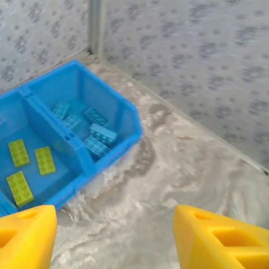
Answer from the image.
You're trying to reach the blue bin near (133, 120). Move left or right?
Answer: right
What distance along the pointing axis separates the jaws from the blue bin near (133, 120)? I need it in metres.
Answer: 0.376
